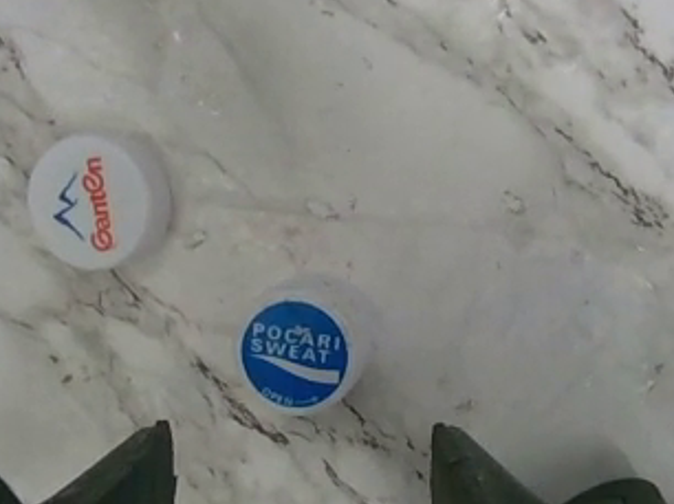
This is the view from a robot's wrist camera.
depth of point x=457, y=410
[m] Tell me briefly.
Approximately 0.203 m.
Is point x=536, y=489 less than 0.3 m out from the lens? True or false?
True.
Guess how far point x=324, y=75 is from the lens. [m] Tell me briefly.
Roughly 0.199 m.
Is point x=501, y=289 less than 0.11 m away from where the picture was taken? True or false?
False.
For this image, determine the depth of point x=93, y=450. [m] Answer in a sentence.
That's 0.221 m.
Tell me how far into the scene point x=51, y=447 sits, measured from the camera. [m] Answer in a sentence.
Its depth is about 0.223 m.
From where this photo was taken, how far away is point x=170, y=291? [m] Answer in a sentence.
Point x=170, y=291 sits about 0.212 m away.
